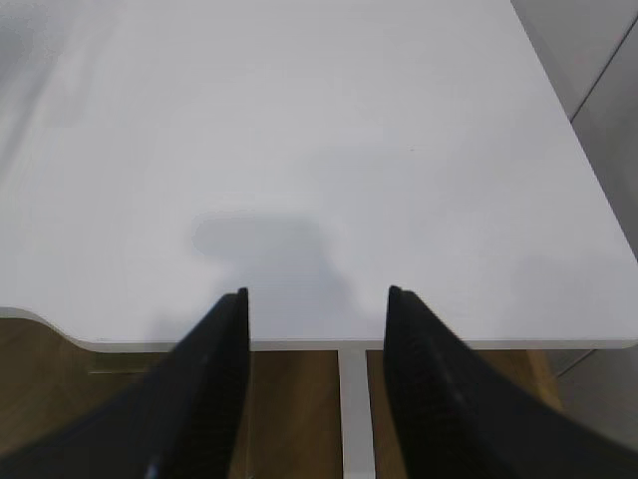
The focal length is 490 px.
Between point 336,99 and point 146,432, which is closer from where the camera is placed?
point 146,432

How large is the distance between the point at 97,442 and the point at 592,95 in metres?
0.667

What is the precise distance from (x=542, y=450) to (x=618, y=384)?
0.607 meters

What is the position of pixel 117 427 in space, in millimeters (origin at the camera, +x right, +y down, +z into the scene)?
(-28, 28, 67)

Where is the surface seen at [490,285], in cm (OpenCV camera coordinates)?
(13.0, 5.0, 37.6)

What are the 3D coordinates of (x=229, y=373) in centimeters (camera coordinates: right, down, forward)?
(-1.8, 3.0, 9.6)

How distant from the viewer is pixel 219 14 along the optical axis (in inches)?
21.63

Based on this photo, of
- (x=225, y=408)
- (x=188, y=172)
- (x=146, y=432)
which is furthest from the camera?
(x=188, y=172)

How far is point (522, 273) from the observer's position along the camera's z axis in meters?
0.384

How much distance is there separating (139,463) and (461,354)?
2.18 inches

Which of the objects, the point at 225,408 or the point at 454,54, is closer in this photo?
the point at 225,408

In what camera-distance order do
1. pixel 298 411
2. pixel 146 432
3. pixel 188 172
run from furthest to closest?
pixel 298 411
pixel 188 172
pixel 146 432

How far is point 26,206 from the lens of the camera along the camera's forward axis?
38.4 centimetres

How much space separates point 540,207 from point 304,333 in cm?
23.6

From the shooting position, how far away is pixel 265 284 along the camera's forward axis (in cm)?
36.1

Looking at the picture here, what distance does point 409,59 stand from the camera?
20.85 inches

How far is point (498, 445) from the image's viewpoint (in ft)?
0.203

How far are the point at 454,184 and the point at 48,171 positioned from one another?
0.343m

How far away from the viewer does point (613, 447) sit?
0.061 m

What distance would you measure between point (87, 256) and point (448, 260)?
0.896 ft

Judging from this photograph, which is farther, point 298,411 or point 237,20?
point 298,411

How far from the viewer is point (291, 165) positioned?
43.1 centimetres

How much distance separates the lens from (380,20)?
0.567 meters
